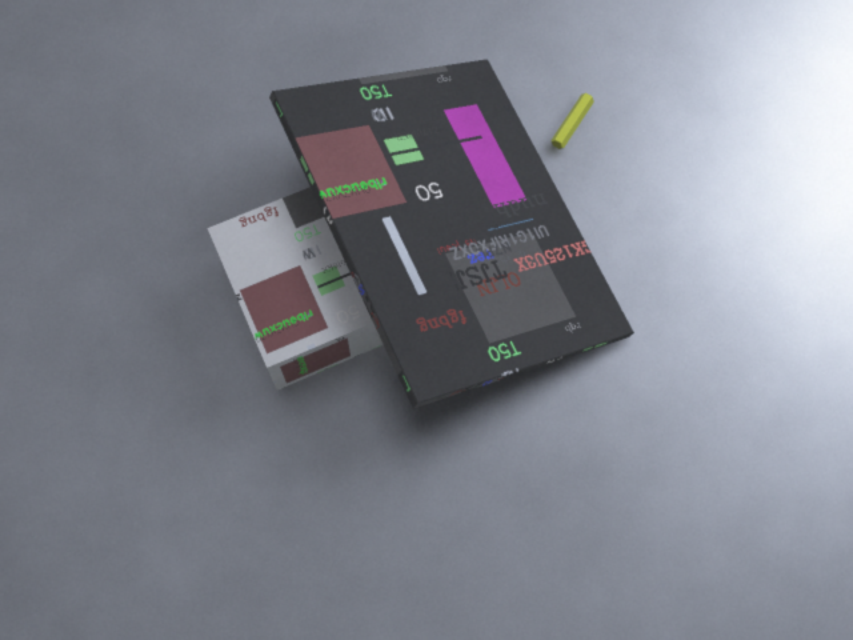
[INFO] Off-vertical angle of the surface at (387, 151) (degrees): 67
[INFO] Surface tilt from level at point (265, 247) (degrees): 0
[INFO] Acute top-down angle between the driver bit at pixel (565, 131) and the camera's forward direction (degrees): 29
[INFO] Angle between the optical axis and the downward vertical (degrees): 18
